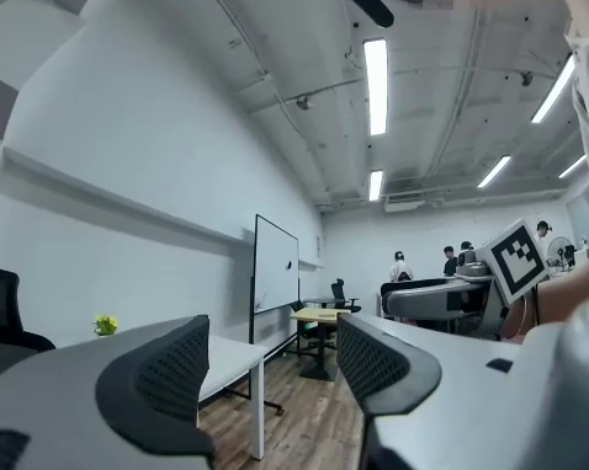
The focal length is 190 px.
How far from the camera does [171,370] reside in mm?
68

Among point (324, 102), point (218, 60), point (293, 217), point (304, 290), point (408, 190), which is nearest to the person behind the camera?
point (218, 60)

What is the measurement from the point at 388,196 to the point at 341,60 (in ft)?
13.096

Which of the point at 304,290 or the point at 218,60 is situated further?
the point at 304,290

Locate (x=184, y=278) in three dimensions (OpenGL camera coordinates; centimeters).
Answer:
(-82.0, -34.3, -124.1)

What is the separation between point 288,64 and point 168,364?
2.442 meters

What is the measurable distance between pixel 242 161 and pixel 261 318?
6.258ft

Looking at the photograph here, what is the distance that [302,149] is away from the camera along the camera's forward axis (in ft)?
9.914

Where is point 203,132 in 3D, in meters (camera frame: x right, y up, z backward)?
(-0.751, 0.866, -1.309)

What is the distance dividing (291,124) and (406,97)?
176.7 centimetres

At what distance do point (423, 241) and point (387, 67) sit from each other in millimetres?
4961

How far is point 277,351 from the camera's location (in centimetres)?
255.5

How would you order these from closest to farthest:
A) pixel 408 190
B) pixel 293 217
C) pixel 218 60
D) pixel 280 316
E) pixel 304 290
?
1. pixel 218 60
2. pixel 280 316
3. pixel 293 217
4. pixel 304 290
5. pixel 408 190

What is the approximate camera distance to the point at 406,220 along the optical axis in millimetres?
5270

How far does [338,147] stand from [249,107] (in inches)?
72.87

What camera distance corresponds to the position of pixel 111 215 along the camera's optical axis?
2.463 feet

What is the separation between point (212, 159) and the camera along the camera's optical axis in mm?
1420

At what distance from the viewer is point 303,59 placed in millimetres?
1517

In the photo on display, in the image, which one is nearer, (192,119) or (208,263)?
(192,119)

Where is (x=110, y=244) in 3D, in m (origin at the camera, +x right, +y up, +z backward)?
(-1.003, -0.070, -0.740)

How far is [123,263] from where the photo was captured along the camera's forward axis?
0.812 metres

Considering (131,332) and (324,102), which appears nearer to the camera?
(131,332)

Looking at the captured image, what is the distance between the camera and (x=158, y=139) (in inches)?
35.36
